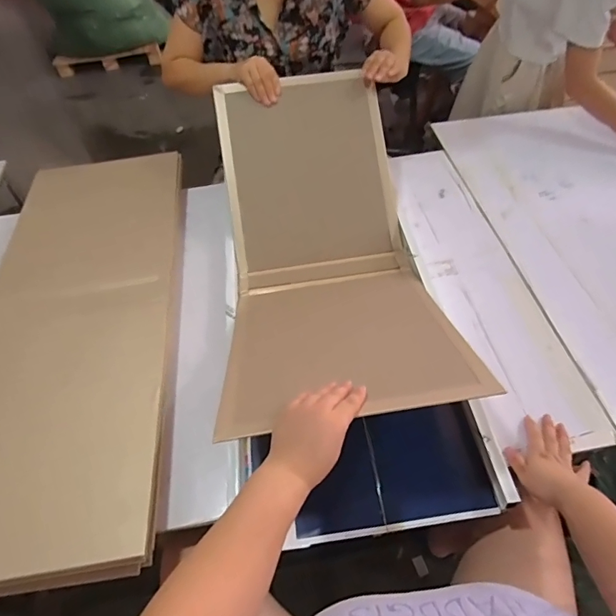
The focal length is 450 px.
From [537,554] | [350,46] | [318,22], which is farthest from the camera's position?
[350,46]

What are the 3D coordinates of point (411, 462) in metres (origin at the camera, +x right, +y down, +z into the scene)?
(0.163, 0.243, 0.707)

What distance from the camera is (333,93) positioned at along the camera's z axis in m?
0.975

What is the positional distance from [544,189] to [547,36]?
0.440 metres

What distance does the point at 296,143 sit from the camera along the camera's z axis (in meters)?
1.004

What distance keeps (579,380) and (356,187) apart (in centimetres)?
58.2

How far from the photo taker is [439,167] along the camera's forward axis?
3.716 ft

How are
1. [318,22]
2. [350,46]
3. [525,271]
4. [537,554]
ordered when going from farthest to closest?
[350,46] > [318,22] > [525,271] > [537,554]

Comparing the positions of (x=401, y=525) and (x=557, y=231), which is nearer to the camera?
(x=401, y=525)

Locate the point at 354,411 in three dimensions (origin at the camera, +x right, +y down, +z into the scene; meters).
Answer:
(0.054, 0.121, 0.523)

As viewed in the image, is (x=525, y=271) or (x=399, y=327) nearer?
(x=399, y=327)

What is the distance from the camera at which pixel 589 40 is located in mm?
1042

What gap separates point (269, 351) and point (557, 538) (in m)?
0.509

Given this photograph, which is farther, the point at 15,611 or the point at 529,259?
the point at 15,611

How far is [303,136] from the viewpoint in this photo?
100.1 cm

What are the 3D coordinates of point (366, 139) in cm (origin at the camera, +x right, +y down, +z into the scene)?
(13.1, -37.5, 97.9)

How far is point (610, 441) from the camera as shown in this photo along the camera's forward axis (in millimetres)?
666

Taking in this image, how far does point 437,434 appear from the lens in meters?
0.741

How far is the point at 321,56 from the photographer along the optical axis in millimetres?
1110

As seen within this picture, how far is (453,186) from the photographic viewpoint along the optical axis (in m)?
1.079

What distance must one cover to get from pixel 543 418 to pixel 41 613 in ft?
4.162

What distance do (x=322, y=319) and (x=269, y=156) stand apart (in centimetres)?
44.4

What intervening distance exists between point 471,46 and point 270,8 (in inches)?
45.72
